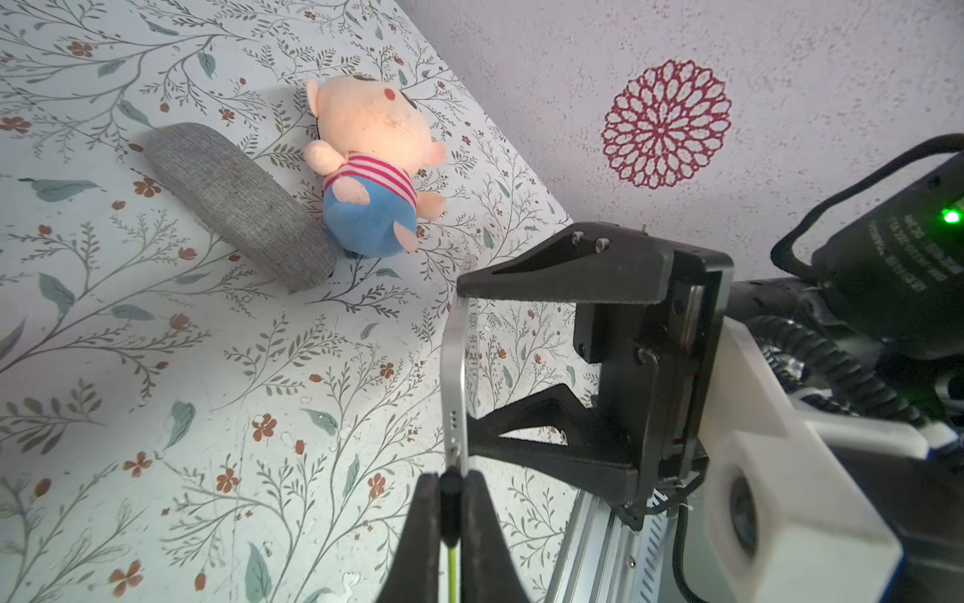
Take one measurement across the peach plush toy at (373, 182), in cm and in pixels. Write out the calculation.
Physical span ~ 15.2 cm
Edges: (372, 255), (376, 80)
Span in the image = sqrt((376 - 372)**2 + (255 - 80)**2) = 175 px
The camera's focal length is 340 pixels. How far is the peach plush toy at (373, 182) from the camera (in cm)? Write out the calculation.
Distance = focal length * physical span / span in the image = 340 * 15.2 / 175 = 29.5 cm
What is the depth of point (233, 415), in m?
0.23
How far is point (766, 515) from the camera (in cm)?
7.3
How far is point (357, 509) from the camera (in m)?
0.25
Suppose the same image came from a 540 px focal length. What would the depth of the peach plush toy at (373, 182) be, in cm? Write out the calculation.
Distance = focal length * physical span / span in the image = 540 * 15.2 / 175 = 46.9 cm
